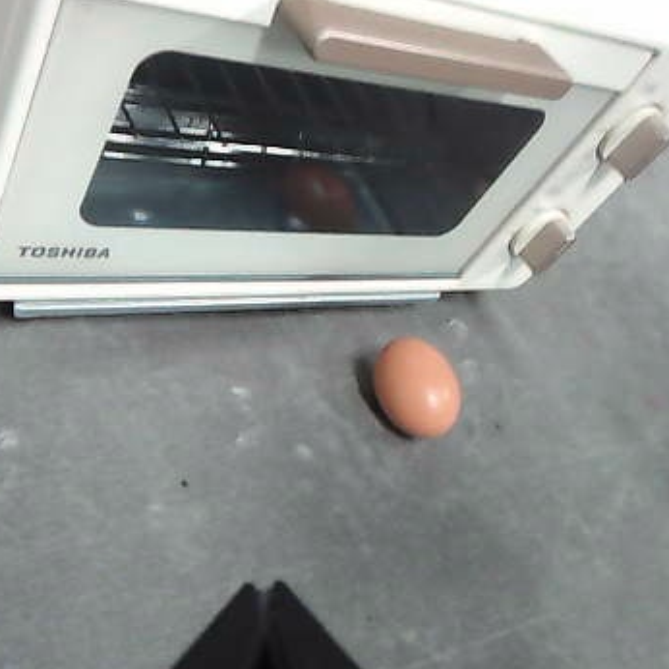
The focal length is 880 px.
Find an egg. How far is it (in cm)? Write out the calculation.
Pixel: (416, 385)
Edge pixels: (381, 353), (452, 424)
Span in the image = √((452 - 381)² + (424 - 353)²) = 100 px
True span ≈ 5.5 cm
Depth = focal length × true span / span in the image = 880 × 5.5 / 100 = 48.4 cm
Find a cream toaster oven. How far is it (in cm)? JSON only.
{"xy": [370, 163], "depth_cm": 41.8}
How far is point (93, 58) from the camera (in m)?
0.301
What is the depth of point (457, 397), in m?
0.481
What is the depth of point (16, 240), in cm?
36.3
